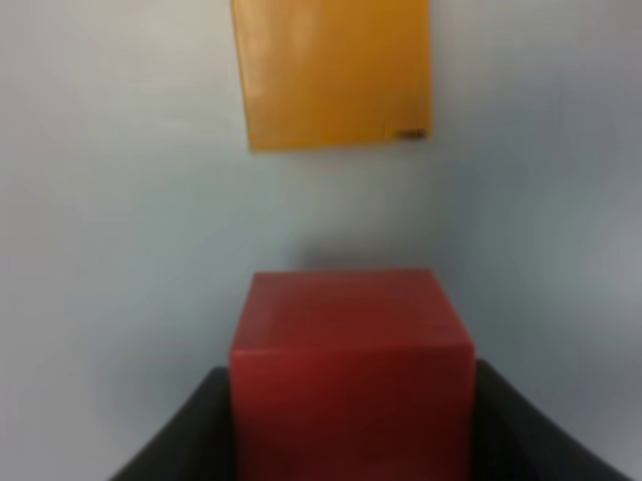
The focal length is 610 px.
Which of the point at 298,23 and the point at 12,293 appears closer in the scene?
the point at 298,23

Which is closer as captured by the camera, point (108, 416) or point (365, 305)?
point (108, 416)

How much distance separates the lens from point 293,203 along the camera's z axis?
0.170 meters

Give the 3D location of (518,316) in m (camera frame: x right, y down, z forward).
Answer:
(0.058, 0.022, 0.184)

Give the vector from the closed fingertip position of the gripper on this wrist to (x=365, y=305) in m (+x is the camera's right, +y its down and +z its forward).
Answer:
(0.006, -0.016, 0.008)

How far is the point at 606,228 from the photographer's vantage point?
0.179 meters

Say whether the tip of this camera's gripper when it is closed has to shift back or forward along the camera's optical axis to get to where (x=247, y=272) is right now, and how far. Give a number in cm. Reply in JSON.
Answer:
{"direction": "forward", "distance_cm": 5.4}

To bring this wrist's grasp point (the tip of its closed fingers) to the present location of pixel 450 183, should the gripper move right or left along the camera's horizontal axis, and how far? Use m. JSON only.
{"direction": "right", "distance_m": 0.033}

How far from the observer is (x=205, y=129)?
16.7cm

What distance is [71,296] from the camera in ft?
0.571

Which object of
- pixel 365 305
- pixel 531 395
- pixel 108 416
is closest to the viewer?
pixel 108 416

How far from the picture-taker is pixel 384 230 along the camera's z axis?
0.174 m

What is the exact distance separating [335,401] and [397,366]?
0.013 m

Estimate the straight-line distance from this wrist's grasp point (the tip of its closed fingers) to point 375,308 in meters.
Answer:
0.019

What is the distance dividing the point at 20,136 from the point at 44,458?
0.106 meters

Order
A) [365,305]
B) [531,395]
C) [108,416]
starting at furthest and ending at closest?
[531,395] → [365,305] → [108,416]

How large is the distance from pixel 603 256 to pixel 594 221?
0.011 metres

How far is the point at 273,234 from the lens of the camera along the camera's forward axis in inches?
6.75

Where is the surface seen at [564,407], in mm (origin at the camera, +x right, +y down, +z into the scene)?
(42, 29, 106)

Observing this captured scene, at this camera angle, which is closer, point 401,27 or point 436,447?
point 436,447

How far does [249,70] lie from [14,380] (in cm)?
11.2

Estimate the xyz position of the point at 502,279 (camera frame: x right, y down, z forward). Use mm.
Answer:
(53, 11, 180)

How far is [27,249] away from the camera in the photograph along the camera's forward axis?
6.73 inches

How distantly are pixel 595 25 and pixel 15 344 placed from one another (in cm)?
18.3

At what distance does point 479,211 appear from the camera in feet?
0.573

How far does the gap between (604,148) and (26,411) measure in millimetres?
181

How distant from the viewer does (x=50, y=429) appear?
0.184m
